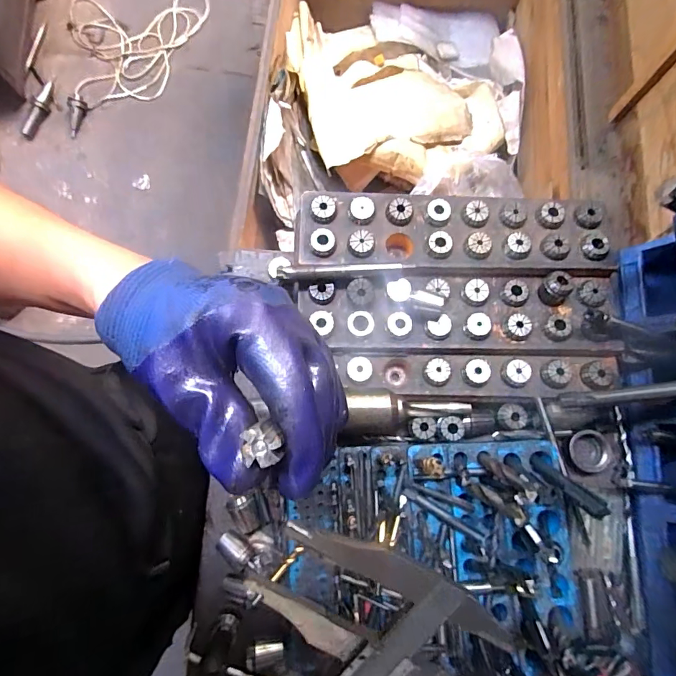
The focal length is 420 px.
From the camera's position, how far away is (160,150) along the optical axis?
152.5 centimetres

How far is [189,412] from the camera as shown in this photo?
0.668 feet

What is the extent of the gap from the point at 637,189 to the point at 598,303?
0.916ft

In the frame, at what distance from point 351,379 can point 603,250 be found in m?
0.325

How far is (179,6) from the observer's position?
1530 millimetres

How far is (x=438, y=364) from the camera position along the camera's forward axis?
486mm

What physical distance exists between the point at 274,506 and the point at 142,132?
1488 mm

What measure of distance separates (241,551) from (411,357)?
0.291 metres

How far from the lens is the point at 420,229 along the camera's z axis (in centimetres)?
50.5

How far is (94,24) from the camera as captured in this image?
4.855ft

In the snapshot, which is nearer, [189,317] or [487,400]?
[189,317]

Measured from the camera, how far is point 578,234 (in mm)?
496

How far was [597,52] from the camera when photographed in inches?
29.84

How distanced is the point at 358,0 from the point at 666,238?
97.8cm

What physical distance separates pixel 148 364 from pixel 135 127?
161.3 cm

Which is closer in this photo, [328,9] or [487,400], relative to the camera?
[487,400]

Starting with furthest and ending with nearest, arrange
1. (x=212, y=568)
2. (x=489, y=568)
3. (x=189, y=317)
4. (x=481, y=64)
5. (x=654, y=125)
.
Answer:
(x=481, y=64)
(x=654, y=125)
(x=212, y=568)
(x=489, y=568)
(x=189, y=317)

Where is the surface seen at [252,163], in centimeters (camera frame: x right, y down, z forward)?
(-14.8, -30.2, 73.3)

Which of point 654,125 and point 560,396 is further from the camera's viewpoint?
point 654,125

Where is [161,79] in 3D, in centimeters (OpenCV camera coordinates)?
(-60.2, -88.4, 145.2)

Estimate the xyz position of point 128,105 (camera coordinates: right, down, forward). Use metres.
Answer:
(-0.726, -0.803, 1.469)

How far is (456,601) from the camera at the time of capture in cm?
16.4

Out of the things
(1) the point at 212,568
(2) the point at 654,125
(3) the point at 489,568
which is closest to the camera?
(3) the point at 489,568
